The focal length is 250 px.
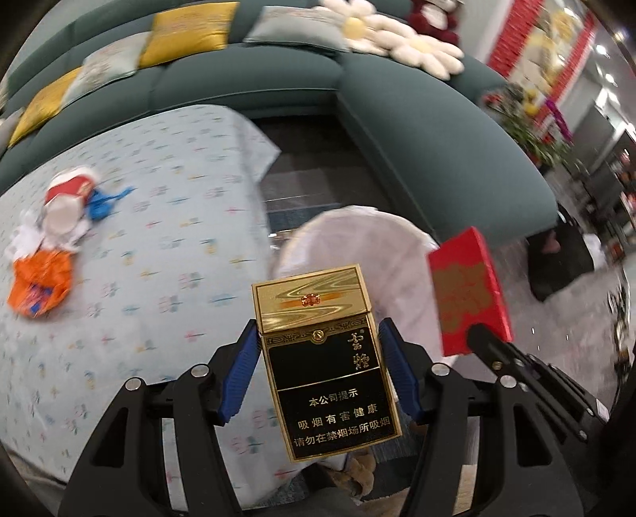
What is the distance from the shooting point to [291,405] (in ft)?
0.31

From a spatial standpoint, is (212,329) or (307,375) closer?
(307,375)

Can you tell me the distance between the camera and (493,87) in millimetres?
836

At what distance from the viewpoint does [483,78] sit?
0.83 metres

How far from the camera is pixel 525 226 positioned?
52.7 cm

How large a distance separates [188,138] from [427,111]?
63.4 centimetres

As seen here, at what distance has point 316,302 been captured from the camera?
11.5 cm

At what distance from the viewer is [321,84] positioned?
2.427 feet

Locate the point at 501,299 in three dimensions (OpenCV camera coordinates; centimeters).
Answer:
(12.4, 2.8, 13.0)

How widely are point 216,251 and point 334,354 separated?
164mm

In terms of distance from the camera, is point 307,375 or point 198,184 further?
point 198,184

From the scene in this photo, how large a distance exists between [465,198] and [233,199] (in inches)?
18.18

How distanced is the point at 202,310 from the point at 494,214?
1.936ft

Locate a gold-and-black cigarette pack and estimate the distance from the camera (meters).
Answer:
(323, 358), 0.105 meters

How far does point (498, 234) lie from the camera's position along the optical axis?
1.551ft

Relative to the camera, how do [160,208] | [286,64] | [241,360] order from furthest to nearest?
[286,64] > [160,208] > [241,360]

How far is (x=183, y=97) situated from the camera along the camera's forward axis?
0.60 m

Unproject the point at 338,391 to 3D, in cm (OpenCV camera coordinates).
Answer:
(0.9, 6.0, 9.9)
